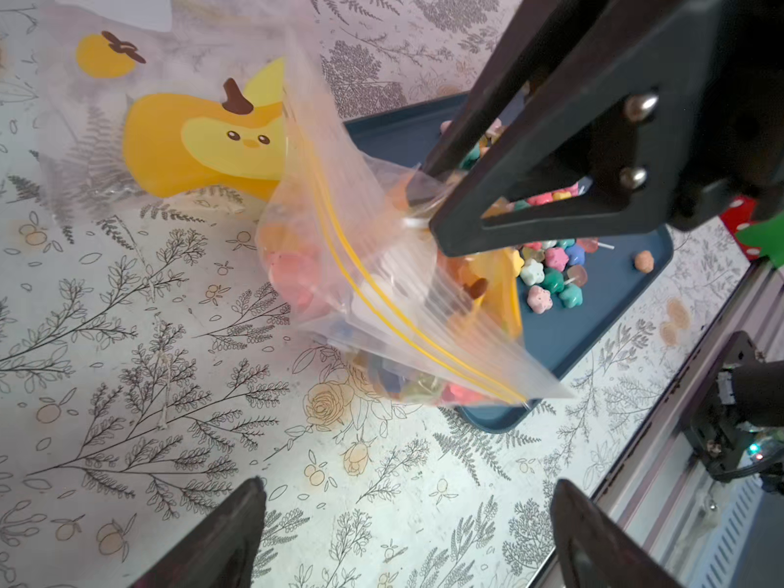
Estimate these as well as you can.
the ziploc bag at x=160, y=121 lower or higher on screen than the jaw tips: Higher.
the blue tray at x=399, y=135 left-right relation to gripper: Left.
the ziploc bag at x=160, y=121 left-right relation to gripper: Left.
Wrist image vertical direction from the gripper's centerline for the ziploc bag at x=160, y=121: Up.
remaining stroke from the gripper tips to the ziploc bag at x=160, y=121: 15.7 cm.
